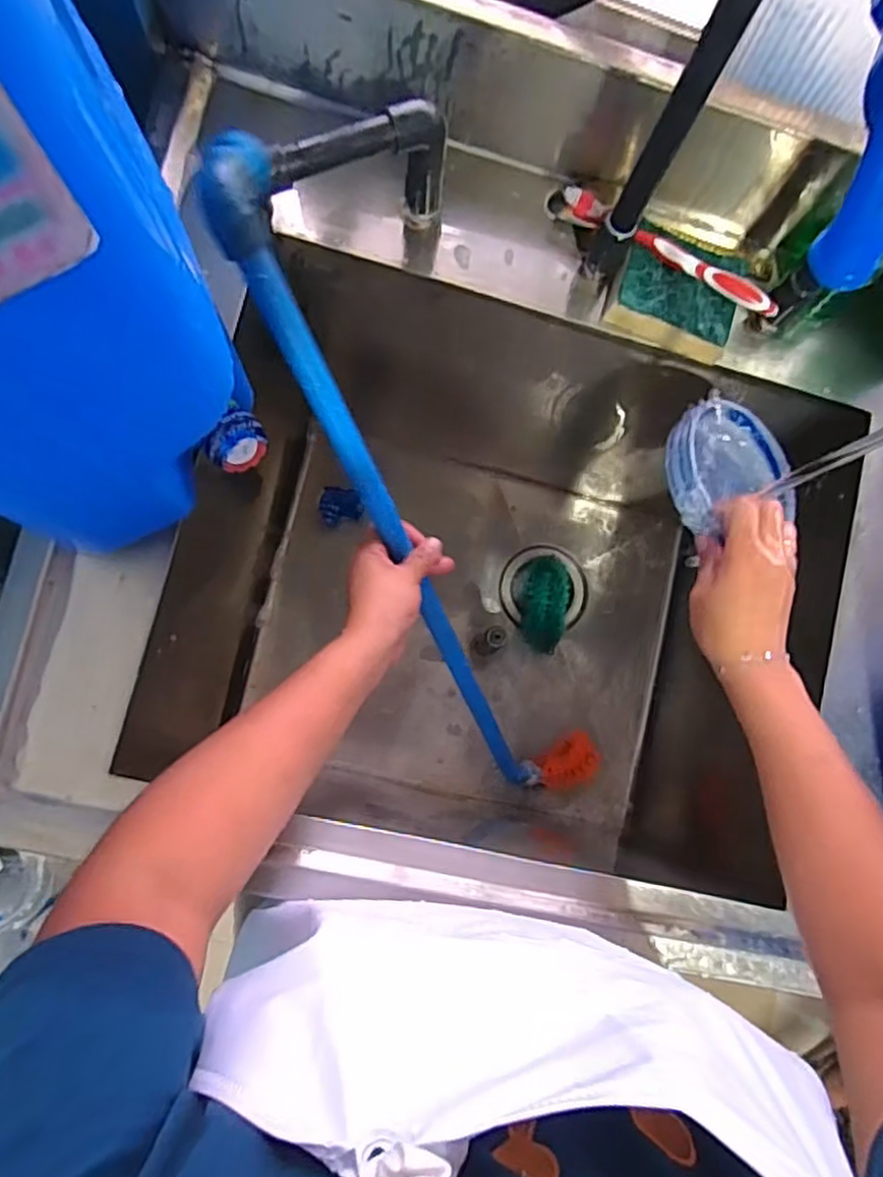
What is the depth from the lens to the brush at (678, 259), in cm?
52.6
